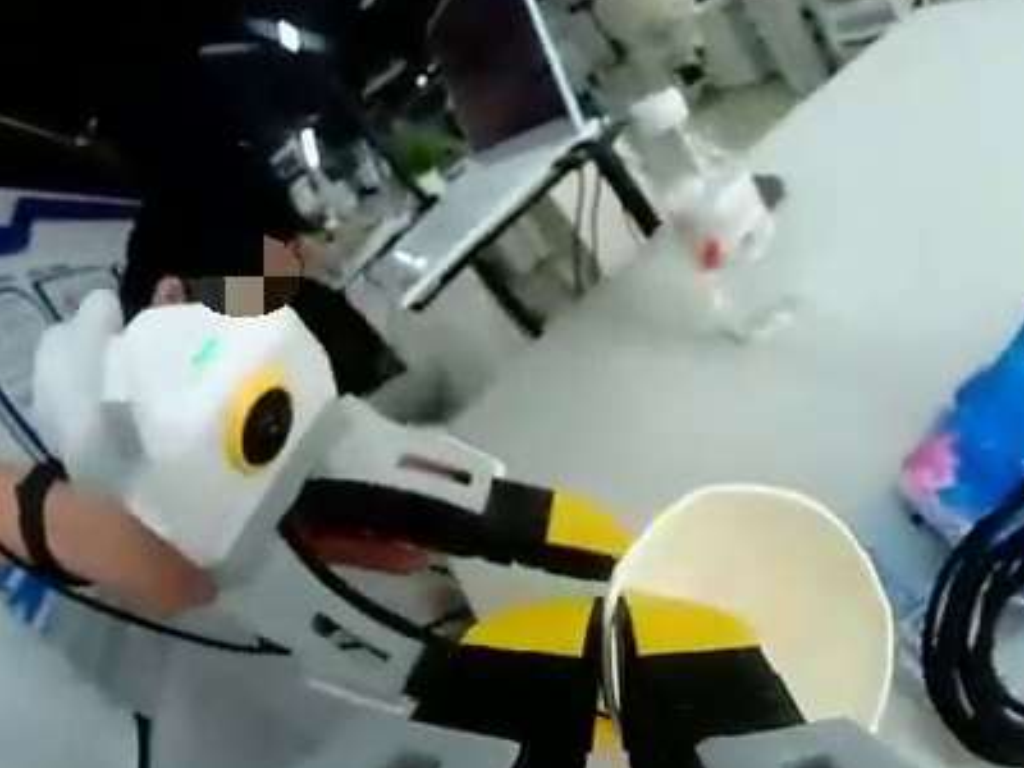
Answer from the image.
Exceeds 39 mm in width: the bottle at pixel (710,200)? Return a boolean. true
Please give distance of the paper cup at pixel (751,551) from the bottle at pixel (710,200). 233 mm
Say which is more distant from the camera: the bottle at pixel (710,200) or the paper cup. the bottle
